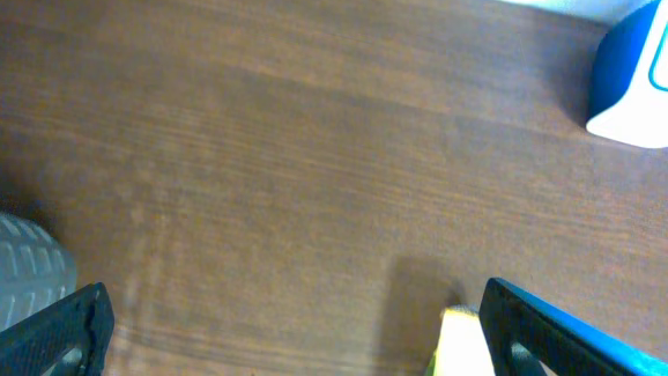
Question: If the hand keeps moving straight where it points, how far until the fingertips are level with the glowing blue-rimmed scanner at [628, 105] (millimetres)?
Answer: 269 mm

Question: Lateral shift needed to align the end effector with the glowing blue-rimmed scanner (millimetres)?
Answer: Right 308 mm

